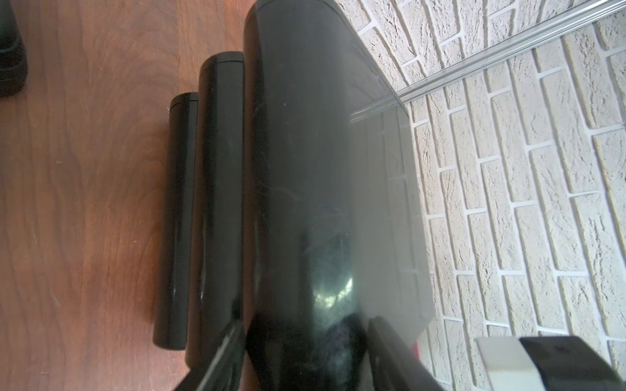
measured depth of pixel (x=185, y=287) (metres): 0.160
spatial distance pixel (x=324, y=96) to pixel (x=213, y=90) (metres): 0.089
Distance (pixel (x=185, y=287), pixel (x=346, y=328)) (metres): 0.134
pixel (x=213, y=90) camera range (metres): 0.147
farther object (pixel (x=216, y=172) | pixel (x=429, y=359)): pixel (x=429, y=359)
